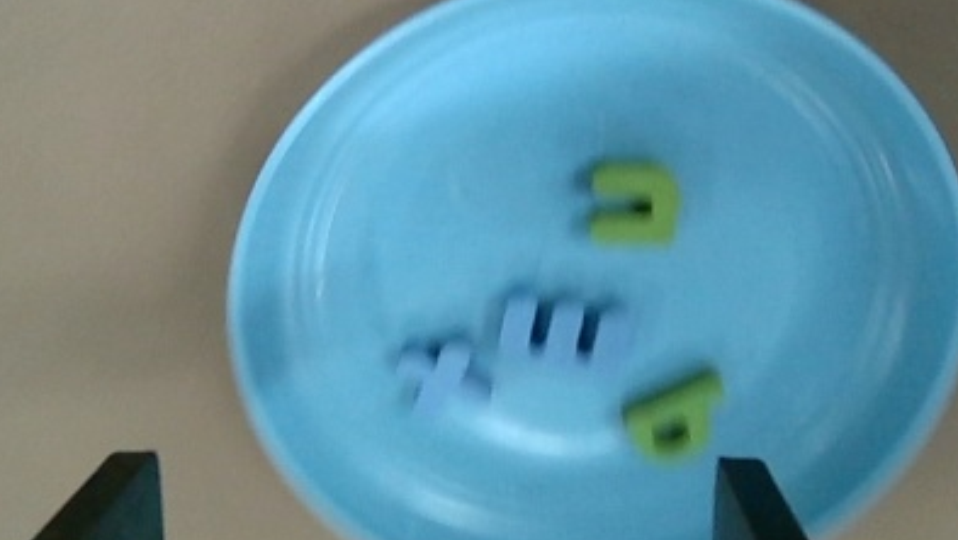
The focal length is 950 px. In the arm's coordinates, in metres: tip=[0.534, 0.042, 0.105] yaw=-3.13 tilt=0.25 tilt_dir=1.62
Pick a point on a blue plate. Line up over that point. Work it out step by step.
Blue plate: pixel (421, 203)
Going straight down, the gripper lands at: (455, 240)
Error right in the picture ~ -0.009 m
Error up in the picture ~ 0.011 m
Picture right, in the arm's axes = (cos(yaw), sin(yaw)) = (cos(-3.13), sin(-3.13)) = (-1.000, -0.012)
Picture up, in the arm's axes = (-sin(yaw), cos(yaw)) = (0.012, -1.000)
Move = error right * picture right + error up * picture up = -0.009 * (-1.000, -0.012) + 0.011 * (0.012, -1.000) = (0.009, -0.011) m
New position = tip + move = (0.534, 0.042) + (0.009, -0.011) = (0.543, 0.031) m
Length of the move = sqrt(0.009**2 + (-0.011)**2) = 0.014 m
Lined up before the move (within 0.02 m)? 0.014 < 0.02, so yes
